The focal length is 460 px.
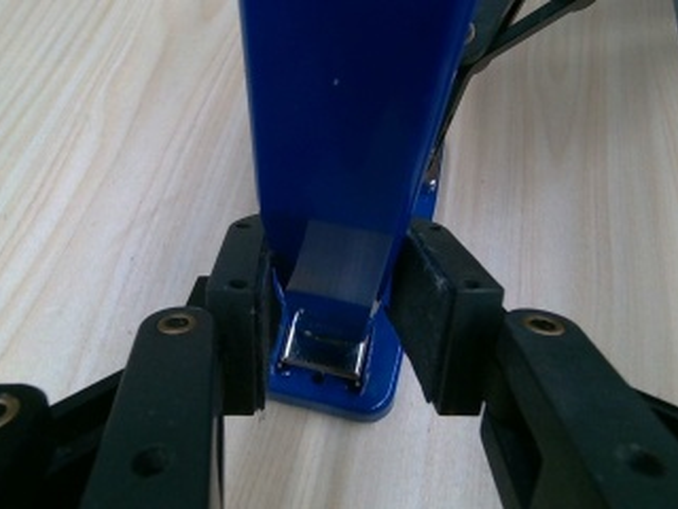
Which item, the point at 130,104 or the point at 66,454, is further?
the point at 130,104

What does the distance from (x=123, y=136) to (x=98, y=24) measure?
75mm

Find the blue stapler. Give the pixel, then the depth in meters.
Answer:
(352, 128), 0.065 meters

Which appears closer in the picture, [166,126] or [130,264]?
[130,264]

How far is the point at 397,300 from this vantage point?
3.83 inches

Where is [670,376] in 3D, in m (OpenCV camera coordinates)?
(0.116, 0.043, 0.170)

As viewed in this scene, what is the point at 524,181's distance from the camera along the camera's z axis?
20.3 cm

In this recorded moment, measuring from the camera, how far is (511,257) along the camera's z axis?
18.5 cm

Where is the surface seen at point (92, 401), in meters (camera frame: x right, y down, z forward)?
(-0.035, 0.021, 0.063)

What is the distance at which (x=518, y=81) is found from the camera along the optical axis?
0.23 meters

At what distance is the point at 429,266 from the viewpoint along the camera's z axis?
83 mm

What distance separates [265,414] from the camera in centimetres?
14.8

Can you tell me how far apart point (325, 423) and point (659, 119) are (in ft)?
0.69

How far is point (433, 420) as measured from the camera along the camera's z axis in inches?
6.05

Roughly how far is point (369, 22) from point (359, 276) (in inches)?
1.79

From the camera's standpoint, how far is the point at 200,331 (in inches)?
2.67

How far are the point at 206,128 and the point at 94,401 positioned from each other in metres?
0.16

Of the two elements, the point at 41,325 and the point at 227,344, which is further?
the point at 41,325
